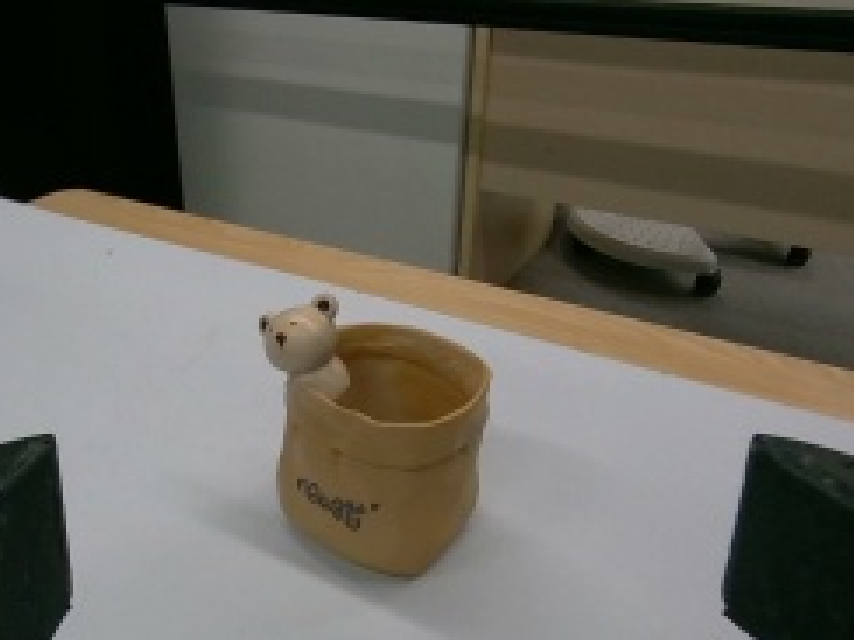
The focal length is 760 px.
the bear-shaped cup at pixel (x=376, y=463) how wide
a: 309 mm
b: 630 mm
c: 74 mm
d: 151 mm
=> c
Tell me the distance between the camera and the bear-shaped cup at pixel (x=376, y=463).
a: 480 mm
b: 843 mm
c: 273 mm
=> c
